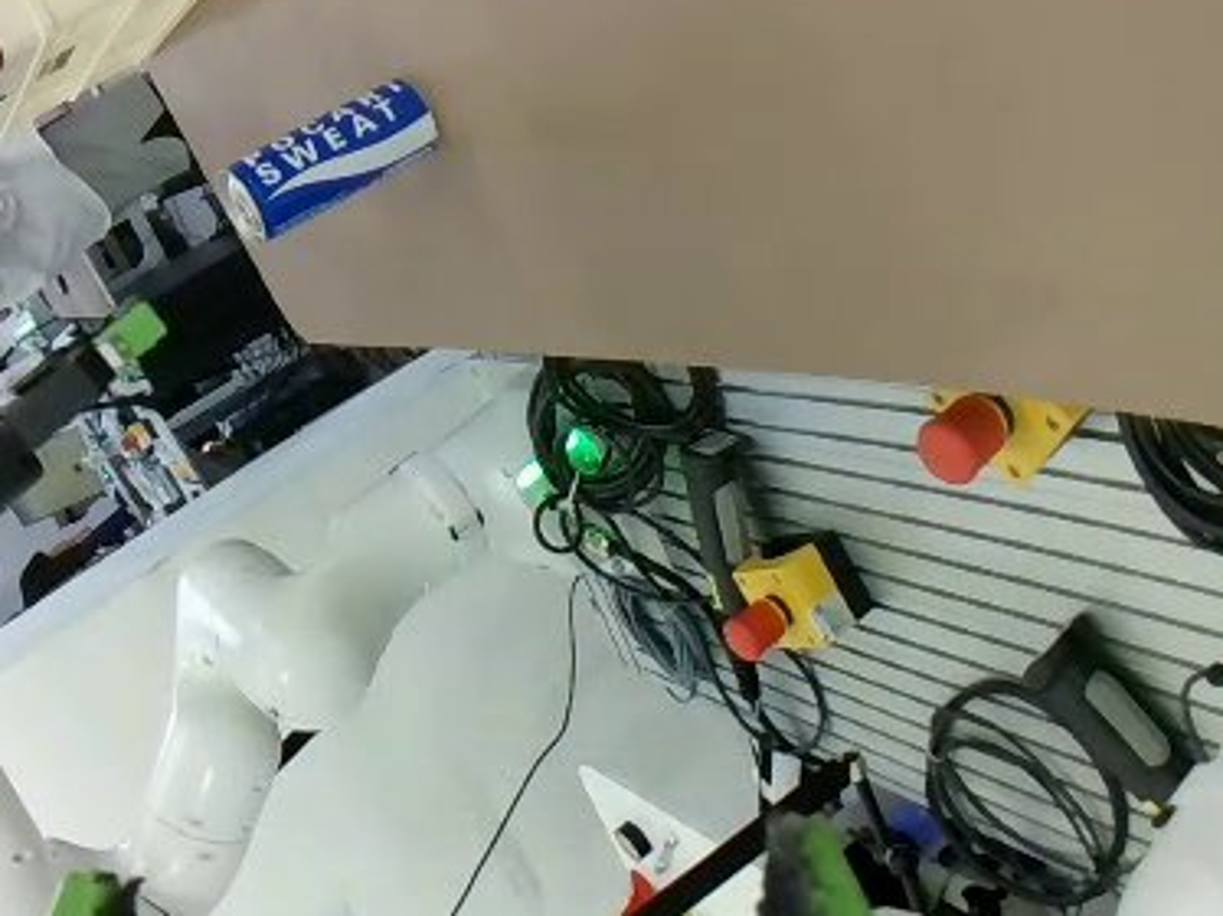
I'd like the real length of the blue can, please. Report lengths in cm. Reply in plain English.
Maybe 13.6 centimeters.
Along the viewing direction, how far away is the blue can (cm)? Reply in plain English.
The blue can sits about 68.2 centimeters away.
